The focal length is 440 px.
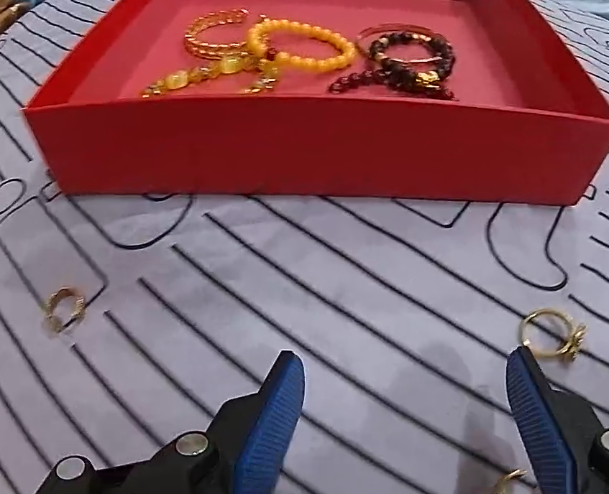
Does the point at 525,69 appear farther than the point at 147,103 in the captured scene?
Yes

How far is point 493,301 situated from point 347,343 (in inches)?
2.19

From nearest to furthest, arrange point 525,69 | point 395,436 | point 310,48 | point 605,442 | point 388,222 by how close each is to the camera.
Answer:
1. point 605,442
2. point 395,436
3. point 388,222
4. point 525,69
5. point 310,48

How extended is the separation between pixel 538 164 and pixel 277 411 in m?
0.133

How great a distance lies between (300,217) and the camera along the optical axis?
0.174 metres

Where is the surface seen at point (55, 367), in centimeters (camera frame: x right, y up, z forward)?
(-9.3, -4.2, 13.9)

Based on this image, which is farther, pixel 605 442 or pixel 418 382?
pixel 418 382

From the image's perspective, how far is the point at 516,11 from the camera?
22.7 cm

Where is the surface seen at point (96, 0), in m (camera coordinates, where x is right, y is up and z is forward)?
(-0.210, 0.224, 0.338)

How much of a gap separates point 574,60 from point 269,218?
15.7 centimetres

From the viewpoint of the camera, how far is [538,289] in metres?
0.151

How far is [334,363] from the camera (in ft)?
0.456

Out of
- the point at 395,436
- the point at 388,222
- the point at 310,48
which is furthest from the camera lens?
the point at 310,48

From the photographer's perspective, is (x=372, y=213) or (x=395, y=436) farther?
(x=372, y=213)

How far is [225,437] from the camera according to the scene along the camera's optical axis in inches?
3.38

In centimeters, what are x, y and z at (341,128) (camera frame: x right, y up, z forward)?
(1.2, 4.1, 14.8)

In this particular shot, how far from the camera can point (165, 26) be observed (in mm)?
275

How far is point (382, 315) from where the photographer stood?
0.148m

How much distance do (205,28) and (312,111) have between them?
182 millimetres

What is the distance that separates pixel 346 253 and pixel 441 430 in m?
0.072

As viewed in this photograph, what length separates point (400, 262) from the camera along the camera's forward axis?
16.0 centimetres

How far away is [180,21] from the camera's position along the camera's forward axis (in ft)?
0.932

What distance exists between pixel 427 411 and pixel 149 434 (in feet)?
0.290
